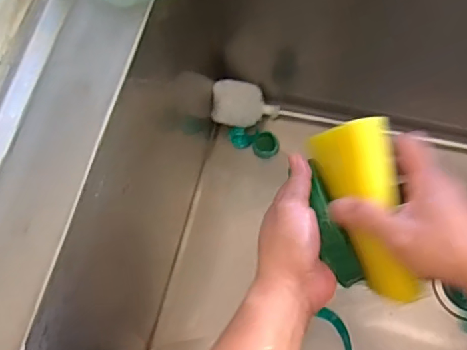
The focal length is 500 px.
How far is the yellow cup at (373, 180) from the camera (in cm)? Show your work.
Endpoints: (359, 118), (401, 303)
Real span: about 15.6 cm
Apparent span = sqrt((401 - 359)^2 + (303 - 118)^2) = 190 px
Distance from the camera = focal length * real span / apparent span = 500 * 15.6 / 190 = 41.1 cm
